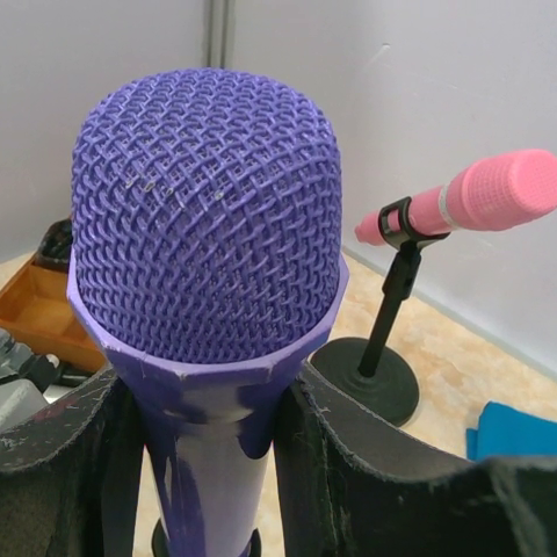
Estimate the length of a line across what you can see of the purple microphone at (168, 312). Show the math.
Actual size ≈ 4.5 cm
Edge pixels: (77, 312), (335, 312)
Size in pixels = 335 - 77 = 258 px
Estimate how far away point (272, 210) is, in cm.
7.6
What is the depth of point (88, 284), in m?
0.083
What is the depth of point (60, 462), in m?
0.067
